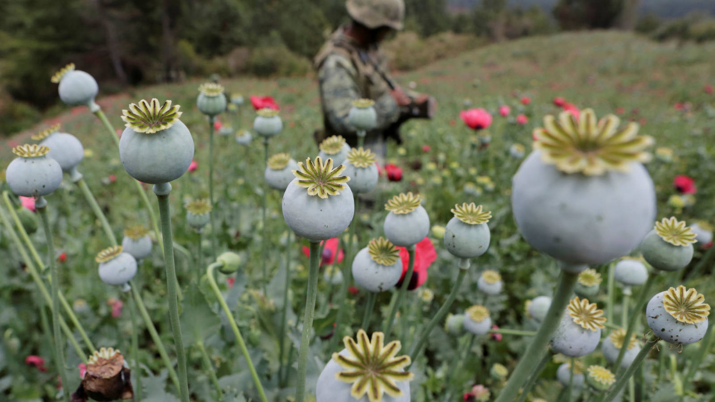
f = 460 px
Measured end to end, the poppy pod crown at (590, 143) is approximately 39 millimetres.
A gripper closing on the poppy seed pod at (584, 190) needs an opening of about 49 millimetres.
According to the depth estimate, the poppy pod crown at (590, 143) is 156 millimetres from the camera.
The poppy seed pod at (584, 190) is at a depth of 157 millimetres.
